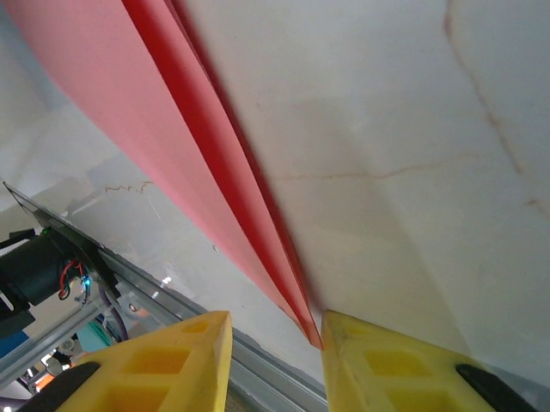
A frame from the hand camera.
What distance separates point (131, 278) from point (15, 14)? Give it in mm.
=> 204 mm
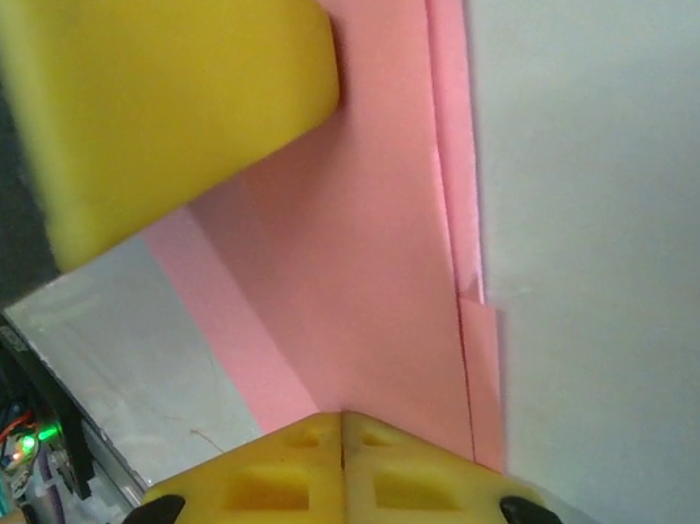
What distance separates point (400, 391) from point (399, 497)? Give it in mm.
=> 16 mm
